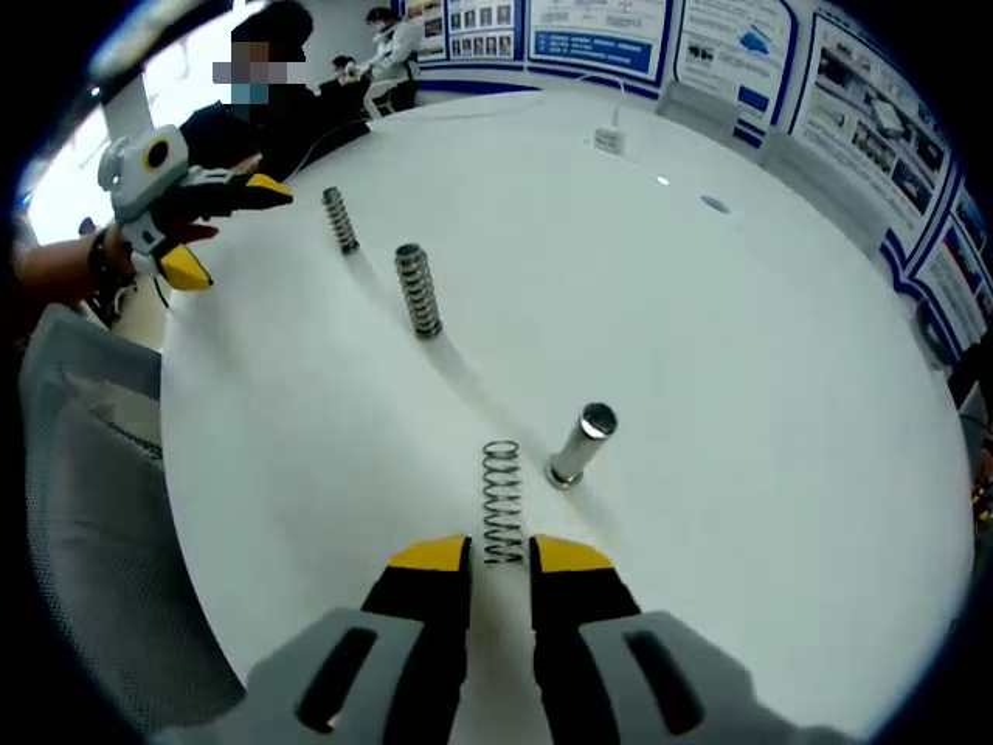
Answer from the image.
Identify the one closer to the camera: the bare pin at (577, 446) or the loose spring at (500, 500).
The bare pin is closer.
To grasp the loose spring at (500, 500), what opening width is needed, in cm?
It measures about 1.6cm.
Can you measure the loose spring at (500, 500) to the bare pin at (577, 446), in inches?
roughly 2.1in
